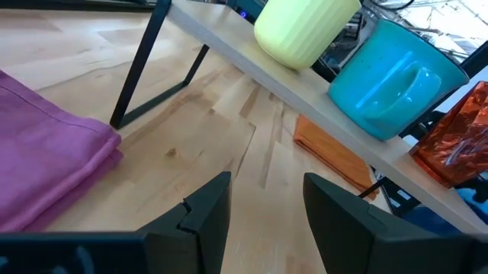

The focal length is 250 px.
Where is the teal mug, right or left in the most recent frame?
right

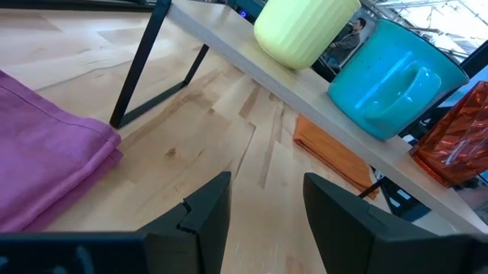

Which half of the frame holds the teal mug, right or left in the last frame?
right

